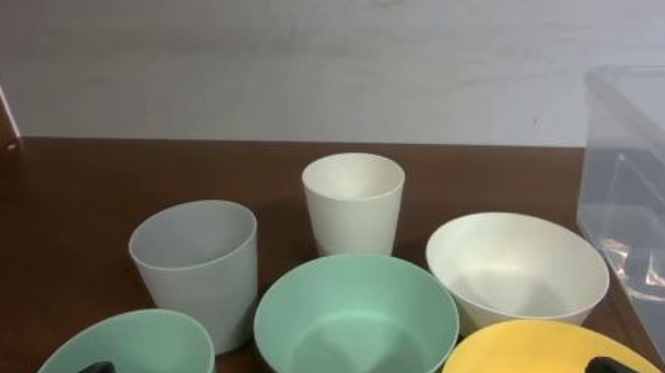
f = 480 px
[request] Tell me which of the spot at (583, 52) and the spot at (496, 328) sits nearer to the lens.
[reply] the spot at (496, 328)
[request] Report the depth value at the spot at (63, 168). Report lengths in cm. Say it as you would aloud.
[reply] sixty-one centimetres
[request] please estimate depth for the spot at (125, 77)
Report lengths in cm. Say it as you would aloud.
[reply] sixty-five centimetres
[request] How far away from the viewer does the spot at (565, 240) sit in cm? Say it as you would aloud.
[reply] thirty-four centimetres
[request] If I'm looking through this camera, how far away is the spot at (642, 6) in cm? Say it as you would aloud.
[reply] fifty-one centimetres
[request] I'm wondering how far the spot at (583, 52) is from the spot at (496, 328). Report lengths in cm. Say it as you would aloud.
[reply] forty-two centimetres
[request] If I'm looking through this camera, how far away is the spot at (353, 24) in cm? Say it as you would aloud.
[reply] fifty-seven centimetres
